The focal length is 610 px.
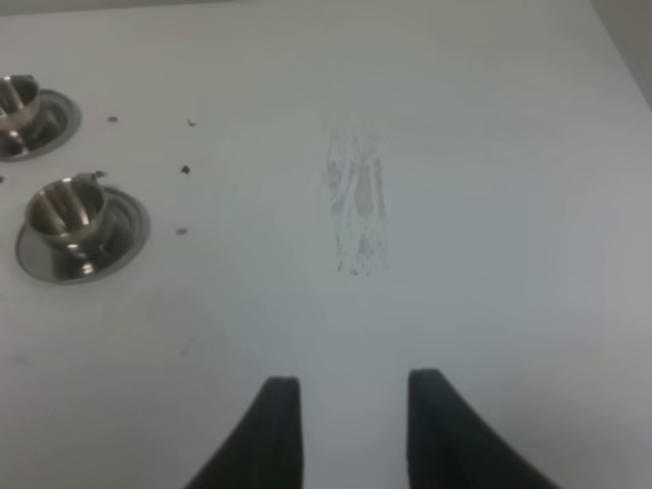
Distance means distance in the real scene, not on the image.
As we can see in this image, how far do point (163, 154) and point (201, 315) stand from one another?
0.589 ft

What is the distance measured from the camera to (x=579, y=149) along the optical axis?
528 millimetres

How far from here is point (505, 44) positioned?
629mm

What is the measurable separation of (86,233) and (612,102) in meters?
0.466

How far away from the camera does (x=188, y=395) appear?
40.0cm

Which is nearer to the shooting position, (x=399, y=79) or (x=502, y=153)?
(x=502, y=153)

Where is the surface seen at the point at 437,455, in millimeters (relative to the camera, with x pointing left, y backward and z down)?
(-17, -93, 31)

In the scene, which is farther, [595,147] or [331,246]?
[595,147]

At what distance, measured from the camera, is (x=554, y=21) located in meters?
0.649

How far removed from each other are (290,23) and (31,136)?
293 millimetres

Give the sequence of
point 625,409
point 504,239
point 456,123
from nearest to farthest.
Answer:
point 625,409 < point 504,239 < point 456,123

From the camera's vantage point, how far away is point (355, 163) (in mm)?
530

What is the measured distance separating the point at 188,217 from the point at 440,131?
9.20 inches

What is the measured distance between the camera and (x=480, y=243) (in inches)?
18.42

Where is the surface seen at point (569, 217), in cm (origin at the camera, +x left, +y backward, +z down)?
(-19.1, -48.0, -2.4)

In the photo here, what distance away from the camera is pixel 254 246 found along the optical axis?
1.564 ft

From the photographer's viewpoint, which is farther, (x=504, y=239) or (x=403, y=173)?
(x=403, y=173)

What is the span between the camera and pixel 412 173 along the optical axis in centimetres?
51.9

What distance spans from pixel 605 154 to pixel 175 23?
462mm

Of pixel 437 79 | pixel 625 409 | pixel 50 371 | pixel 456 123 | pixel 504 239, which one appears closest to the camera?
pixel 625 409

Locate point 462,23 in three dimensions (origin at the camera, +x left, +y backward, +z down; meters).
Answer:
(-0.147, -0.656, -0.238)

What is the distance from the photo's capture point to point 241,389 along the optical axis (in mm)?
401
